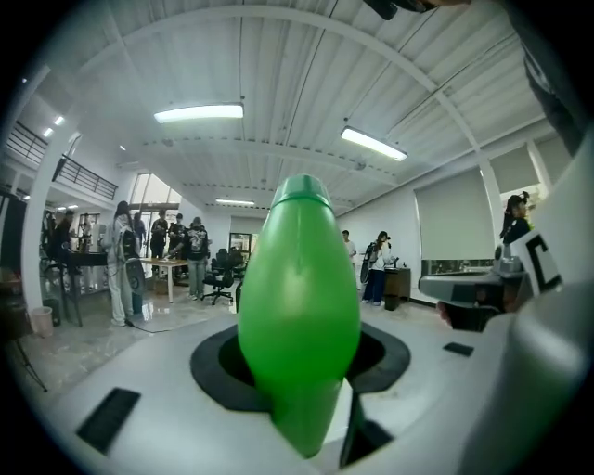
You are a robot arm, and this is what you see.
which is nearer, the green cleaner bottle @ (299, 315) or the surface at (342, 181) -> The green cleaner bottle @ (299, 315).
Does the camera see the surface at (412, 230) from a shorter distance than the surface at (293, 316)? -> No
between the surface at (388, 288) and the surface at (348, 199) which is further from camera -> It would be the surface at (348, 199).
